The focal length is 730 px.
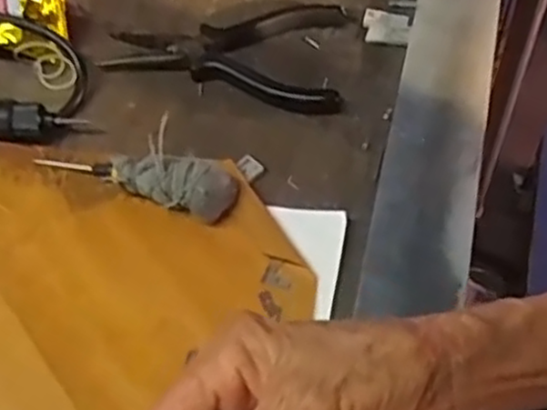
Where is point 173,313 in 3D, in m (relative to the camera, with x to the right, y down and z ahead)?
(-0.050, 0.054, 0.366)

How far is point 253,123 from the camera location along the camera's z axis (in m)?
0.439

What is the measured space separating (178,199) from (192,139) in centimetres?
6.6

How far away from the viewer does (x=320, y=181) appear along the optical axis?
40.9 cm

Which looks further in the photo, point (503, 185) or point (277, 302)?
point (503, 185)

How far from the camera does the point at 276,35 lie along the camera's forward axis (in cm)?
48.0

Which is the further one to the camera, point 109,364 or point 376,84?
point 376,84

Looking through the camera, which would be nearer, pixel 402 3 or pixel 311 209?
pixel 311 209

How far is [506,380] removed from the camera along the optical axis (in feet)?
0.889

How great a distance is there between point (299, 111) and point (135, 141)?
10.0cm

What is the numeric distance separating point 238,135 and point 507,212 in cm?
85.1

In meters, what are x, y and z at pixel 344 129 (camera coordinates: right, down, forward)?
(0.042, -0.044, 0.432)

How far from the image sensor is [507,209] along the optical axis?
1.190m

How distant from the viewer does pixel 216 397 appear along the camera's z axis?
25.4cm

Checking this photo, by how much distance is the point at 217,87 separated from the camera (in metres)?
0.457

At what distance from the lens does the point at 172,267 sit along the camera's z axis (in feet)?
1.253

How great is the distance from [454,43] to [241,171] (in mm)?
169

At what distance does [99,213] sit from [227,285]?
8.6cm

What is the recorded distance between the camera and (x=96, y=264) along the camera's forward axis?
38.3cm

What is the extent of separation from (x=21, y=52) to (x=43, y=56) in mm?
14

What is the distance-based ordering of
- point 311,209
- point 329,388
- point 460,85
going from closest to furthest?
point 329,388, point 311,209, point 460,85

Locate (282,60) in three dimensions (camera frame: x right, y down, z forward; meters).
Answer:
(0.006, -0.093, 0.473)

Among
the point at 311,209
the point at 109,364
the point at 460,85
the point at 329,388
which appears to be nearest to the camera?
the point at 329,388
